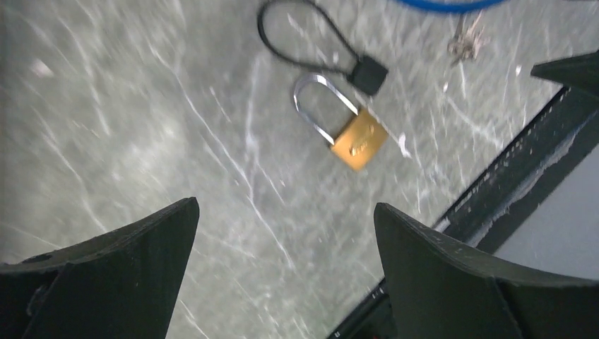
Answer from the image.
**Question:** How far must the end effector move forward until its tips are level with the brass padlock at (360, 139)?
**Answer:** About 155 millimetres along the axis.

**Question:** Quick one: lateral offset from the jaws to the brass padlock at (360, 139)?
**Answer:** Should be 71 millimetres right.

